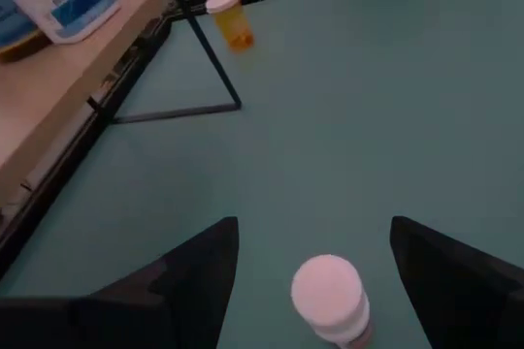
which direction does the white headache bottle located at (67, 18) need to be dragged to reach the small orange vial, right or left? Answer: right
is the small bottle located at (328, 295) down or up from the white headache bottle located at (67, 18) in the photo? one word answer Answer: down
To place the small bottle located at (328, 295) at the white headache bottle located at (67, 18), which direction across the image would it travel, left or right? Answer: left
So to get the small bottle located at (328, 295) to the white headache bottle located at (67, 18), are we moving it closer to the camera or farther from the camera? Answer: farther
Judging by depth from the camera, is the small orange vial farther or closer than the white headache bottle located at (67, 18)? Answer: farther
